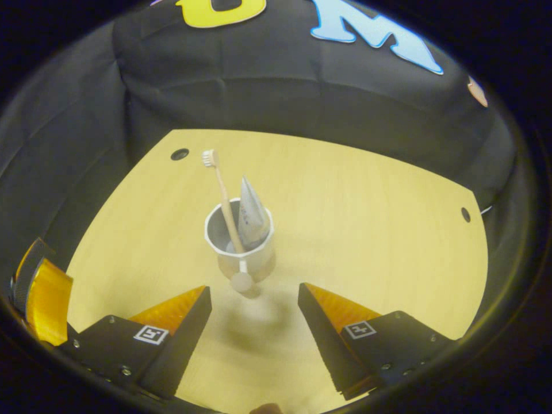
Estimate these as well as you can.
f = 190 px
the spot at x=93, y=210 vs the tabletop at pixel x=372, y=230 nearer: tabletop at pixel x=372, y=230
estimated depth of the spot at x=275, y=122 (cm): 54.7
the tabletop at pixel x=372, y=230 distance from the spot at x=311, y=148 (cm): 27.9
the spot at x=311, y=148-the spot at x=275, y=294 closer to camera: spot at x=275, y=294
lens-to-spot at x=397, y=201 distance (cm): 34.5
measured depth of the spot at x=193, y=310 (cm): 9.7
the spot at x=369, y=154 z distance from camera (cm): 45.2
